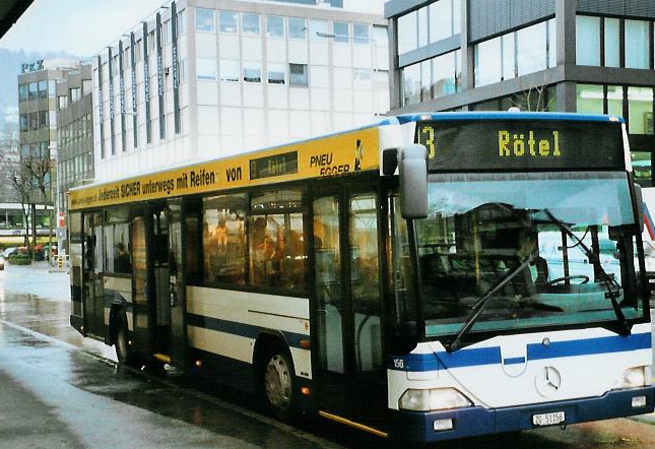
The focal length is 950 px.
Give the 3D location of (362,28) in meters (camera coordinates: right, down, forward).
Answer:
(2.61, -14.78, 71.94)

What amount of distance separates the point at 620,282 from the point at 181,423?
4578mm

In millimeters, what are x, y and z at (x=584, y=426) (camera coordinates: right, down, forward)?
(2496, 1959, 9190)

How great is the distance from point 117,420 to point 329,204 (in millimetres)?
3478

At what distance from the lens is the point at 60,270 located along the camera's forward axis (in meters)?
65.7

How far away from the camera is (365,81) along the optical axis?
71.2 metres

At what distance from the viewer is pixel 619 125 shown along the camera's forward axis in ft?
26.5

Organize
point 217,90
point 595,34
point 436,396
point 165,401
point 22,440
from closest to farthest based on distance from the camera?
point 436,396
point 22,440
point 165,401
point 595,34
point 217,90

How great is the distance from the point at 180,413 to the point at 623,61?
126 ft

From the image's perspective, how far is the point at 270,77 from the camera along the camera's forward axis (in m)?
67.3

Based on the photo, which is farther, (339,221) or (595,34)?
(595,34)

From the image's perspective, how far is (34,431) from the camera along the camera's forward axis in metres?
9.30

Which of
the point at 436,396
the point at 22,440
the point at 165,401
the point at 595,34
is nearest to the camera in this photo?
the point at 436,396

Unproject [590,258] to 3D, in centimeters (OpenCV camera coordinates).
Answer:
(215, 28, 774)

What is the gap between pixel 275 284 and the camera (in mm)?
9291

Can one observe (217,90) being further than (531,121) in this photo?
Yes

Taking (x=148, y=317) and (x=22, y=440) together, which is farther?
(x=148, y=317)

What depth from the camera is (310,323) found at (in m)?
8.61

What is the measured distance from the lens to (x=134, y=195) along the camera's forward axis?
526 inches

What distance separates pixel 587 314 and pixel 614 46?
38.9m

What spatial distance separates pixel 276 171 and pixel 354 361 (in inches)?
90.8

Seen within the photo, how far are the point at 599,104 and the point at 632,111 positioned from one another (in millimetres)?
2095

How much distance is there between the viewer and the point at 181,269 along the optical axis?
11669 mm
